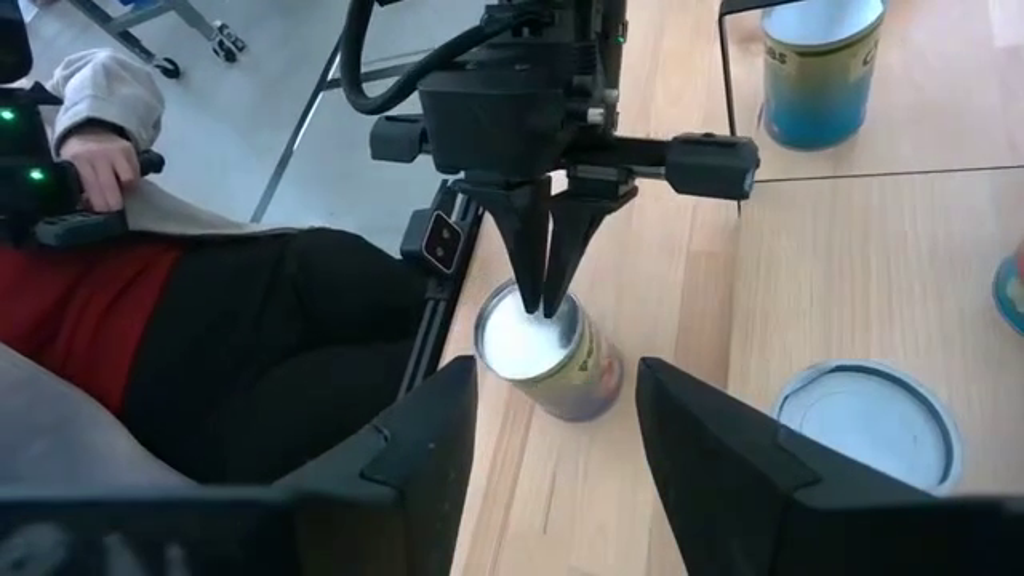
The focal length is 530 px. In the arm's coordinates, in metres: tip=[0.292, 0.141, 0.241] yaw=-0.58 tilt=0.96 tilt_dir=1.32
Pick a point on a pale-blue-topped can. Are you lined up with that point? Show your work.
Pale-blue-topped can: at (823, 32)
Spot straight below the gripper: (712, 515)
Gap right in the picture ~ 0.122 m
Gap up in the picture ~ 0.248 m
Picture right, in the arm's axes = (cos(yaw), sin(yaw)) = (cos(-0.58), sin(-0.58)) = (0.836, -0.548)
Picture up, in the arm's axes = (-sin(yaw), cos(yaw)) = (0.548, 0.836)
Move = gap right * picture right + gap up * picture up = 0.122 * (0.836, -0.548) + 0.248 * (0.548, 0.836) = (0.238, 0.140) m
Goal = tip + move = (0.292, 0.141) + (0.238, 0.140) = (0.530, 0.281) m
Distance to move = sqrt(0.238**2 + 0.140**2) = 0.276 m
Lined up (within 0.02 m)? 0.276 >= 0.02, so no
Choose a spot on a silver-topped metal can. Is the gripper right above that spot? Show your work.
Silver-topped metal can: at (549, 354)
Spot straight below the gripper: (712, 515)
Gap right in the picture ~ -0.058 m
Gap up in the picture ~ 0.073 m
Picture right, in the arm's axes = (cos(yaw), sin(yaw)) = (cos(-0.58), sin(-0.58)) = (0.836, -0.548)
Picture up, in the arm's axes = (-sin(yaw), cos(yaw)) = (0.548, 0.836)
Move = gap right * picture right + gap up * picture up = -0.058 * (0.836, -0.548) + 0.073 * (0.548, 0.836) = (-0.008, 0.093) m
Goal = tip + move = (0.292, 0.141) + (-0.008, 0.093) = (0.284, 0.234) m
Distance to move = sqrt((-0.008)**2 + 0.093**2) = 0.093 m
Lined up (within 0.02 m)? 0.093 >= 0.02, so no
